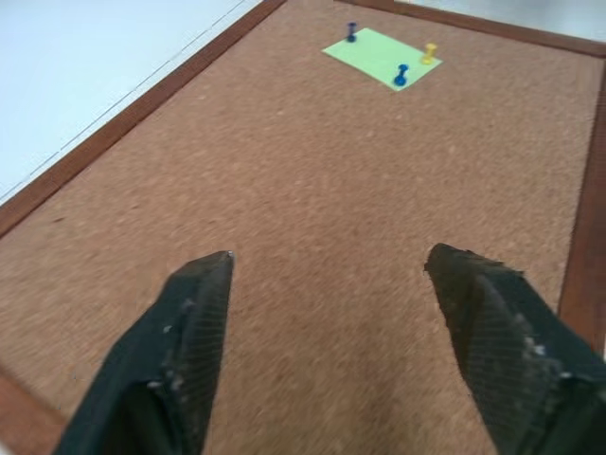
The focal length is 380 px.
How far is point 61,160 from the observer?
22.8 centimetres

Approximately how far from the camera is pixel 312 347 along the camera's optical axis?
15.9 cm

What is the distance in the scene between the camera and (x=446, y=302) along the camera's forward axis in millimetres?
95

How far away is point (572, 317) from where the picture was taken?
0.162 metres

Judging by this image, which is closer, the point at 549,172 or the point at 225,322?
the point at 225,322

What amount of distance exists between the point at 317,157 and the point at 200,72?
127 mm

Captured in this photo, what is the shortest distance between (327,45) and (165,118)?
0.458ft

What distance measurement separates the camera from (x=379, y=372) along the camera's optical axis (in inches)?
5.97

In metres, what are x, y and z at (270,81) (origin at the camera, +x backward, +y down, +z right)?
(-0.270, -0.107, -0.024)

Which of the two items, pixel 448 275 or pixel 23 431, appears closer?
pixel 448 275

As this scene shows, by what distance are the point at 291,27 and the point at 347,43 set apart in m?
0.053

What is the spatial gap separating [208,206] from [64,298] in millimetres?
82

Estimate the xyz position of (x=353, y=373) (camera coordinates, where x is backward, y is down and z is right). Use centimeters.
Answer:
(-15.2, 5.9, 2.1)

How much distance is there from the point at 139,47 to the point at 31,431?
29.1 centimetres

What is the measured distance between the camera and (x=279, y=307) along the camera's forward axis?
17.0cm

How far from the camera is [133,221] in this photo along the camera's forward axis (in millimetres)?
201

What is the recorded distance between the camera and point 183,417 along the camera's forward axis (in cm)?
6.3

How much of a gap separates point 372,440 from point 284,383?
1.54 inches

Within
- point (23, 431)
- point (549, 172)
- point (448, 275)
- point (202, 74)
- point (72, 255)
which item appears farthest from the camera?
point (202, 74)

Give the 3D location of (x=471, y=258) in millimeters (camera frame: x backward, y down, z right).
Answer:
(-88, 7, 40)

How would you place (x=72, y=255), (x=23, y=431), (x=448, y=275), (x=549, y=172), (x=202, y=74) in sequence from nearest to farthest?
1. (x=448, y=275)
2. (x=23, y=431)
3. (x=72, y=255)
4. (x=549, y=172)
5. (x=202, y=74)

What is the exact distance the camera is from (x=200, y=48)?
31.2cm

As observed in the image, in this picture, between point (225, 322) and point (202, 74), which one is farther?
point (202, 74)
